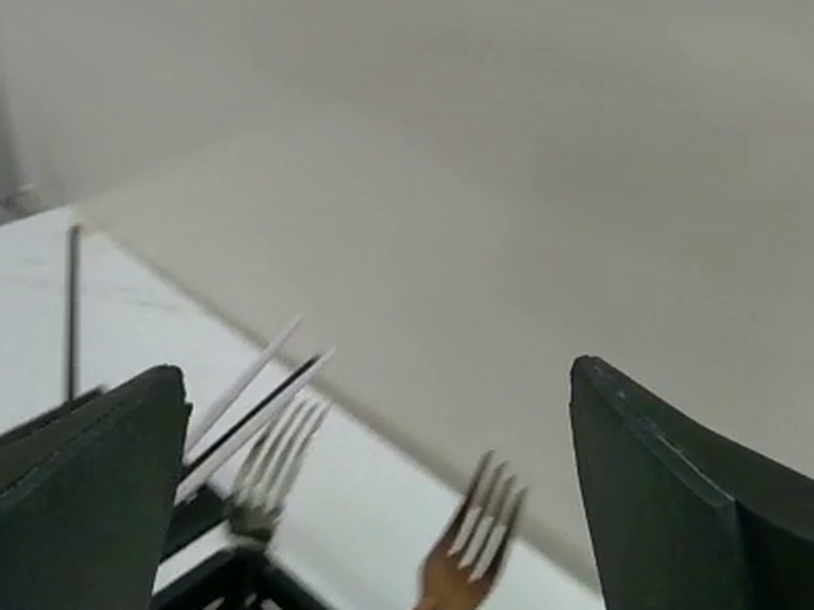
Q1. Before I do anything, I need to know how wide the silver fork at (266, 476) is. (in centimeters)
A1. 2.1 cm

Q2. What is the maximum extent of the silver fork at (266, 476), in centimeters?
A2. 5.9 cm

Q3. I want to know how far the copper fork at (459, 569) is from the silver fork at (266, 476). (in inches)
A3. 3.4 in

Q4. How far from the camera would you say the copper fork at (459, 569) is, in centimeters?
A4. 27.4 cm

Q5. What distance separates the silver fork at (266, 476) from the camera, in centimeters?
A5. 31.7 cm

